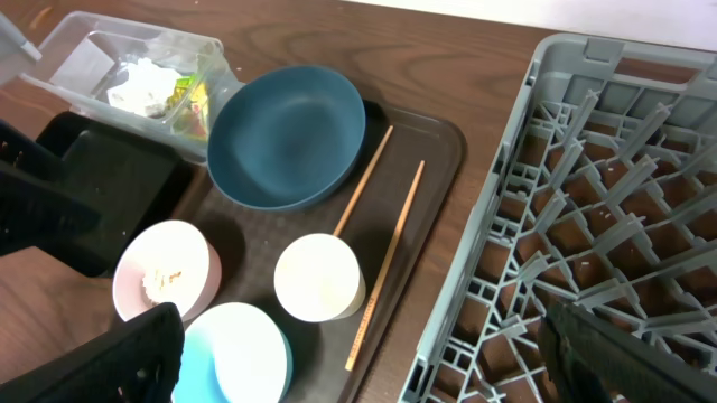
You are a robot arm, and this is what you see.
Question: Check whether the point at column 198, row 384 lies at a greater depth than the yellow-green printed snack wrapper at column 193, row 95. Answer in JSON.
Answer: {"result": false}

